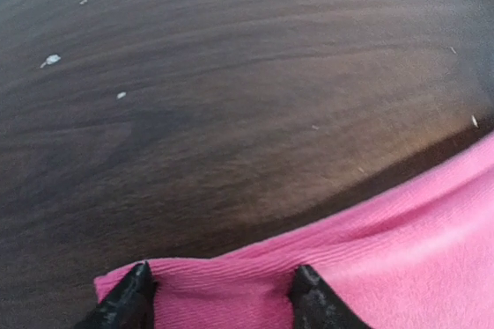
Query: what move, relative to the hand itself, reaches the pink towel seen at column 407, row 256
Reply in plain English.
Result: That's 7.4 cm right, 0.1 cm up and 0.2 cm forward.
